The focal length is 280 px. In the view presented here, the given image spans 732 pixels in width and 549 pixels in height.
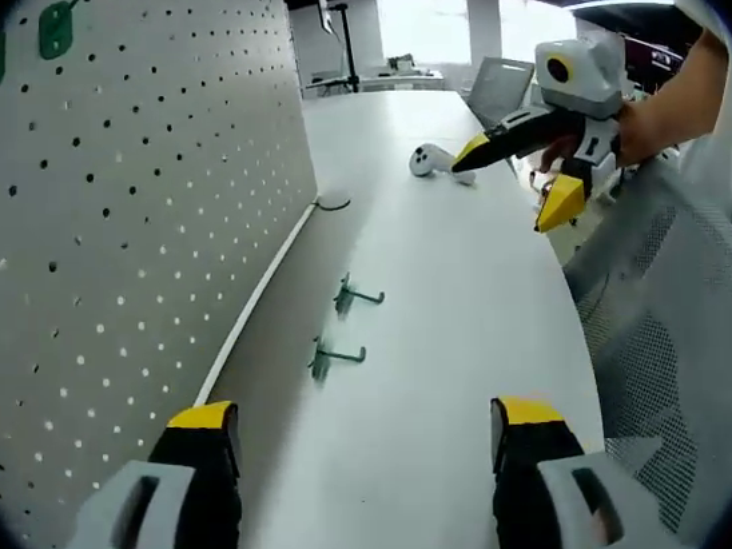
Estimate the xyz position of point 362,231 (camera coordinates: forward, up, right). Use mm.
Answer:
(378, 58, -4)

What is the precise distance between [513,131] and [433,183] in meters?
0.255

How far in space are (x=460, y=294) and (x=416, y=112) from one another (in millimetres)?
925

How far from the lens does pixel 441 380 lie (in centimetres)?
21.5

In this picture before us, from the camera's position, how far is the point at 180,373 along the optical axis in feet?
0.614

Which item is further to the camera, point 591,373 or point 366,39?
point 366,39

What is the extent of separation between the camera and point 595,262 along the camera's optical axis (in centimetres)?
24.8

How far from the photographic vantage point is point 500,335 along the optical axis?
0.237m

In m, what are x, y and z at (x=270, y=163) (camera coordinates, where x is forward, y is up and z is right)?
(0.304, 0.132, -0.113)

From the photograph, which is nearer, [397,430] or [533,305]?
[397,430]

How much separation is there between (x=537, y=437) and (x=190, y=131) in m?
0.279

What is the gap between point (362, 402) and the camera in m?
0.208

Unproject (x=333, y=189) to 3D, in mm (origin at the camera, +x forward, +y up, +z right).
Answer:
(487, 153, -58)

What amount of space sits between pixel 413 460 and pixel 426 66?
565.7cm

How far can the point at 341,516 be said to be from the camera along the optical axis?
0.463ft

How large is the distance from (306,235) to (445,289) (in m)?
0.205

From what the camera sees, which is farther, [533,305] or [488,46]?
[488,46]

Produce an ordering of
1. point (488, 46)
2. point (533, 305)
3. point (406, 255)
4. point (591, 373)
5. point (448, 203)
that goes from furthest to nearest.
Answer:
point (488, 46), point (448, 203), point (406, 255), point (533, 305), point (591, 373)

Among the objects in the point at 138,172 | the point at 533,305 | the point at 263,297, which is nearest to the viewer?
the point at 138,172

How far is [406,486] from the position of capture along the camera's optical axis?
154 mm

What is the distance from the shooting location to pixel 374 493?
15.3cm

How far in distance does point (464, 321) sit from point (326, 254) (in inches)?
7.28

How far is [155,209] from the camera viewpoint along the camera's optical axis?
15.7cm
